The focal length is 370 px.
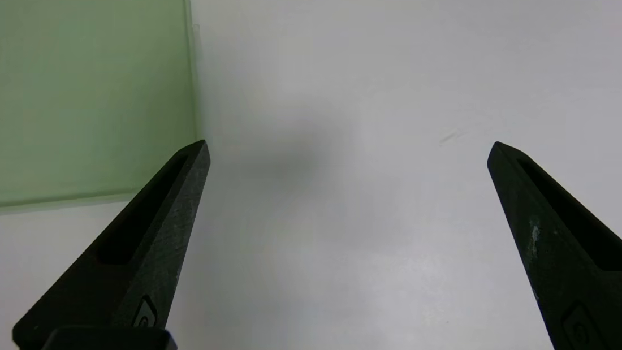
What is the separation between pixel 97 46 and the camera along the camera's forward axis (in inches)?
12.08

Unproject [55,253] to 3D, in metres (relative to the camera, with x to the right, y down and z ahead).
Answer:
(-0.205, 0.063, 0.295)

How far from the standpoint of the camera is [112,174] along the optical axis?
0.979 ft

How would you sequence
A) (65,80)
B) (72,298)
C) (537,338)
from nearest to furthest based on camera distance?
(72,298), (537,338), (65,80)

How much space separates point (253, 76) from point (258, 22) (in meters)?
0.047

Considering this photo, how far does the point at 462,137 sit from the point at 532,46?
10.0cm

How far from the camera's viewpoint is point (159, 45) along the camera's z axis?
0.306 metres

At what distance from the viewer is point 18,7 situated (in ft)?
1.016

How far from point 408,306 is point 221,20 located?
281mm

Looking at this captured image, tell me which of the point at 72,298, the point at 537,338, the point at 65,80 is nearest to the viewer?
the point at 72,298

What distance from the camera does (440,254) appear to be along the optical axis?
291 mm

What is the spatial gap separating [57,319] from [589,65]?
1.258 feet

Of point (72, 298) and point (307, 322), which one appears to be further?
point (307, 322)

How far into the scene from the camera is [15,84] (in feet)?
1.000

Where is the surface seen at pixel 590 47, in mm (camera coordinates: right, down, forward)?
(235, -107, 302)

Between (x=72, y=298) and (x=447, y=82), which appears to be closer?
(x=72, y=298)

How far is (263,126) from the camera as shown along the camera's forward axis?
30.1cm

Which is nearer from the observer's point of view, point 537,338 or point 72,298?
point 72,298

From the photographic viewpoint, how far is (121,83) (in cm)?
30.4

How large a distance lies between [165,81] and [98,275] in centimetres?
26.5

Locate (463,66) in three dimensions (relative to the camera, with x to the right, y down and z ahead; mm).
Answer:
(127, -91, 303)

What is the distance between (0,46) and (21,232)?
0.514ft

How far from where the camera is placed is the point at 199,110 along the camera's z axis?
0.303 meters
